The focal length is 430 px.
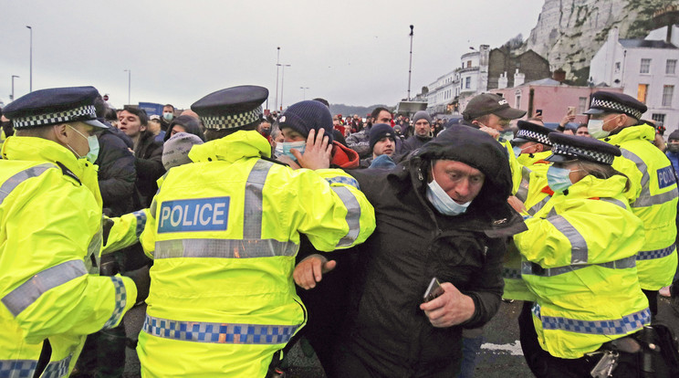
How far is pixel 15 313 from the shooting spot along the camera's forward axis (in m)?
1.62

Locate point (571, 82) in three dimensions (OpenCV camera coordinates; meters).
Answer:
(27.20, -12.45, 50.56)

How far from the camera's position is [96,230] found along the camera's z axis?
2.03m

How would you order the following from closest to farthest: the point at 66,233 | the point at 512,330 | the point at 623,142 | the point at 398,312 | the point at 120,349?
the point at 66,233 < the point at 398,312 < the point at 120,349 < the point at 623,142 < the point at 512,330

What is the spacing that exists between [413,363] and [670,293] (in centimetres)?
574

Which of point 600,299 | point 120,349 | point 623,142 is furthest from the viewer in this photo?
point 623,142

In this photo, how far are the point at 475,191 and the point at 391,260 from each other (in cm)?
56

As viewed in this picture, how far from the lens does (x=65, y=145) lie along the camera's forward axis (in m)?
2.26

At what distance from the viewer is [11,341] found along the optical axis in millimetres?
1844

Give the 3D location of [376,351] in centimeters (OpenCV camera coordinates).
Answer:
(19, 83, 222)

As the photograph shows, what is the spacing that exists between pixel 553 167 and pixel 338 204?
1.81 meters

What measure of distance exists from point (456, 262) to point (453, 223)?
20 centimetres

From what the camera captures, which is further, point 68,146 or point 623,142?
point 623,142

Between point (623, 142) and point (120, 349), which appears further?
point (623, 142)

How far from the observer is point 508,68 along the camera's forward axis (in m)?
57.5

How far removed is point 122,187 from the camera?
16.2 feet

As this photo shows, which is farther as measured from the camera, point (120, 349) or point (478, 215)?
point (120, 349)

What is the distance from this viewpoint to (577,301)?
257 centimetres

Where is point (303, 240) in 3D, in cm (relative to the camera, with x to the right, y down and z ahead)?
(-19, 28, 230)

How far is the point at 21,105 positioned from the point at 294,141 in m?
1.38

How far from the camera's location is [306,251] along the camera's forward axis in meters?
2.25

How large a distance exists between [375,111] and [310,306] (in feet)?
19.8

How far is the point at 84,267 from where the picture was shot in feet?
5.82
